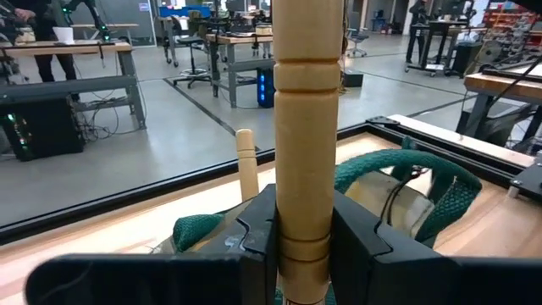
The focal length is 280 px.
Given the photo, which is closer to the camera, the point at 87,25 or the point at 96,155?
the point at 96,155

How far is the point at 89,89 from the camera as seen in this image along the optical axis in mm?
2427

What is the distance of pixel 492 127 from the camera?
1755 mm

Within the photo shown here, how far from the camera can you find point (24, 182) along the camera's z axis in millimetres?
1985

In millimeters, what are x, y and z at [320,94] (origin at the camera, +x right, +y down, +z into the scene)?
(13, -16, 72)

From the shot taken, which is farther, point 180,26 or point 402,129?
point 180,26

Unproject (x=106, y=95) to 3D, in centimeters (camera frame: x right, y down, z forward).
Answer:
(-176.3, -63.0, 288.2)

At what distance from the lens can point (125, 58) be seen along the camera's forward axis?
2699mm

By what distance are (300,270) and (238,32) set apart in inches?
148.60

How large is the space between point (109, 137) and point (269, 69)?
2065 mm

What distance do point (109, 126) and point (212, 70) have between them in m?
1.619

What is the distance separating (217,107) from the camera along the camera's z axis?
11.829ft

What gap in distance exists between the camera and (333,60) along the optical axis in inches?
2.78

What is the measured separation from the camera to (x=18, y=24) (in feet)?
7.785

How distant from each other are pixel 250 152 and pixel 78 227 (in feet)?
0.971

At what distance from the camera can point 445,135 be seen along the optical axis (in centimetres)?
67.3

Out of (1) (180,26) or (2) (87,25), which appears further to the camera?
(1) (180,26)

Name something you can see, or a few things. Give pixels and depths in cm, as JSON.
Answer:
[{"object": "pale wooden handle", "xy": [246, 165], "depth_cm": 25.6}]
